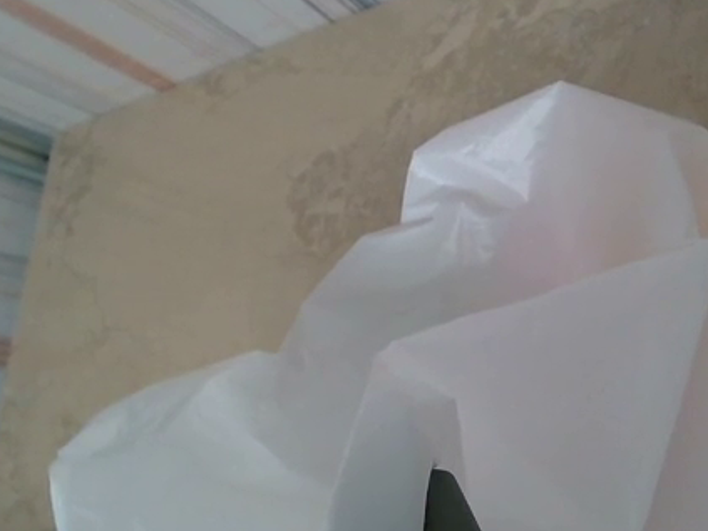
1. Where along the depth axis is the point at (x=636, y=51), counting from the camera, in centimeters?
35.6 cm, roughly.
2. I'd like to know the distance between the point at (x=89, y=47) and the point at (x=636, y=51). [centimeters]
roughly 49.6 cm
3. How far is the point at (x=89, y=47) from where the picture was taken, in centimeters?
Maybe 63.6 cm.
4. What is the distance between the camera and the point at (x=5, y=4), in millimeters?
Depth: 584 mm.
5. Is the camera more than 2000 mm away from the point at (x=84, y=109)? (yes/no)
no
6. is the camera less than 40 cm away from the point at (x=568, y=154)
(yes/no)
yes
